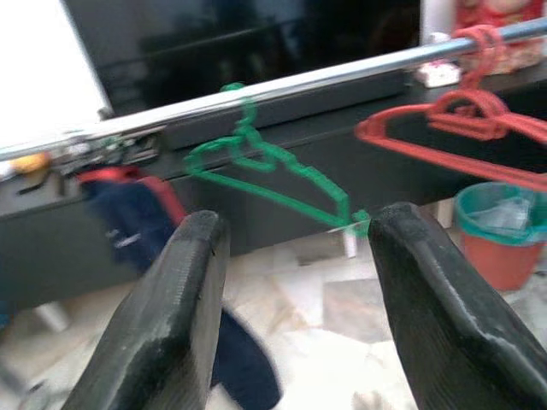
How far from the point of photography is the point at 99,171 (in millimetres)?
476

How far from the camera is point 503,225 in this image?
3.330ft

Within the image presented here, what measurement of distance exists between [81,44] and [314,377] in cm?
117.9

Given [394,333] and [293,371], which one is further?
[293,371]

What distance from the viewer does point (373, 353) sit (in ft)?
3.172

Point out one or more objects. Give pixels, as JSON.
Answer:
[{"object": "green hanger", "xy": [274, 175]}]

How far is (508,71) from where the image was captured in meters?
1.087

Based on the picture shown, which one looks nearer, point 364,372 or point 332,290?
point 364,372

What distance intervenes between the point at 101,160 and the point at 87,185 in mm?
40

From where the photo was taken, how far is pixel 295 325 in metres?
1.079

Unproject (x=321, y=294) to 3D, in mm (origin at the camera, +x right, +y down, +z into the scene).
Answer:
(139, 301, 1159)

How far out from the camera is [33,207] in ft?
2.964

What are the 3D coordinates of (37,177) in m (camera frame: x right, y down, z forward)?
(-0.691, -0.076, 0.979)

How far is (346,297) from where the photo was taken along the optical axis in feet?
3.711

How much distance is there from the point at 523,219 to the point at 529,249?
4.39 inches

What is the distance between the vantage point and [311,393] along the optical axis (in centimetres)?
90.8

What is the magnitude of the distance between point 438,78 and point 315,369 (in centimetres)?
94.6

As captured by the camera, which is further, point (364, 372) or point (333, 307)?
point (333, 307)
